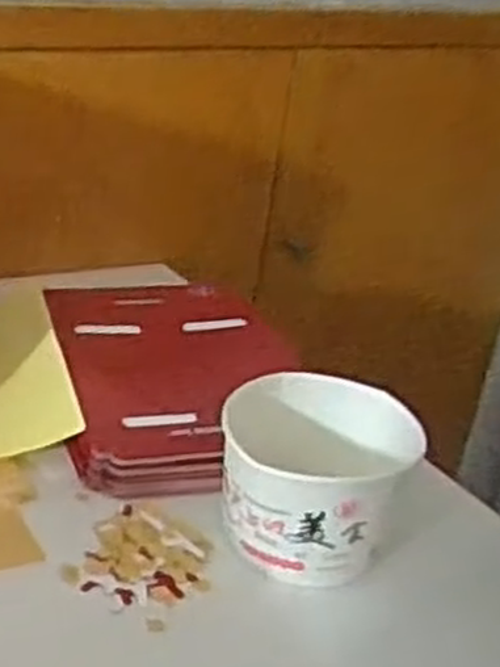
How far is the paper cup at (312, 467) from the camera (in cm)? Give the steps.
Edges: (323, 374), (323, 587)
True span ≈ 13.9 cm
Span in pixels = 587 - 374 = 213 px
Focal length ≈ 1030 px
Distance from the camera = focal length × true span / span in pixels = 1030 × 13.9 / 213 = 67.2 cm
